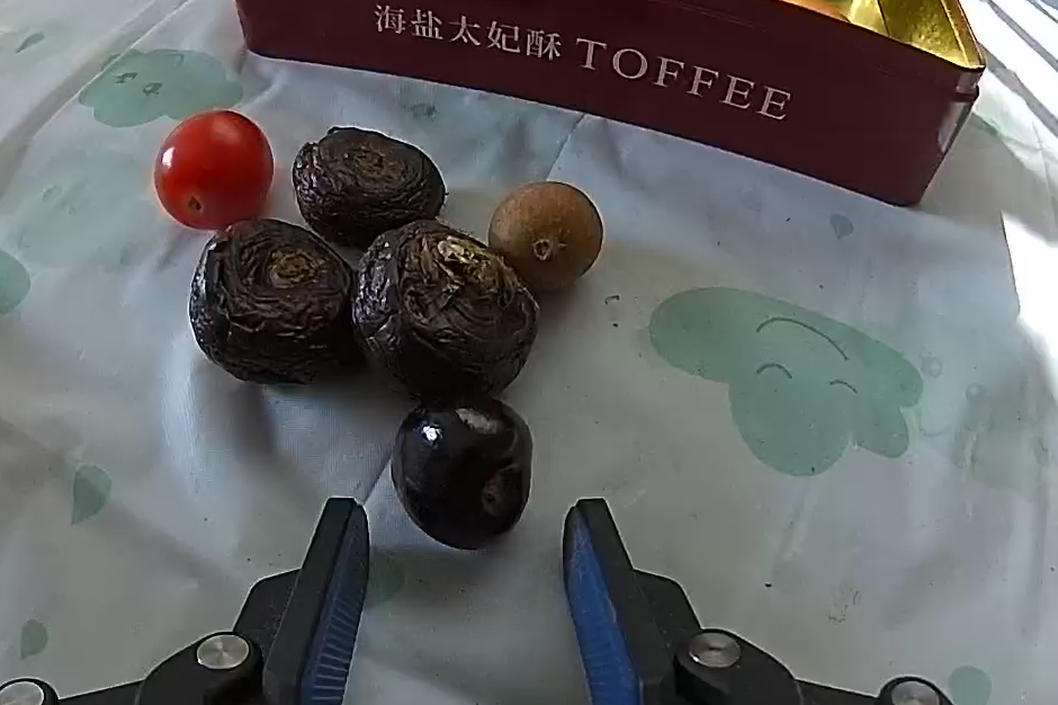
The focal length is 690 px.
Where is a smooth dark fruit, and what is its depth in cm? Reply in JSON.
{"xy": [463, 460], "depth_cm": 11.4}
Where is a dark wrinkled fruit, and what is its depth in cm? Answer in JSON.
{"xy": [269, 292], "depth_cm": 13.0}
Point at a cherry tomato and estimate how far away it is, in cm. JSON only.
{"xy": [213, 175], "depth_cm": 15.4}
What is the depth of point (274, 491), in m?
0.132
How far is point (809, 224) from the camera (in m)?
0.171
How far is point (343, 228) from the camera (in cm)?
15.0
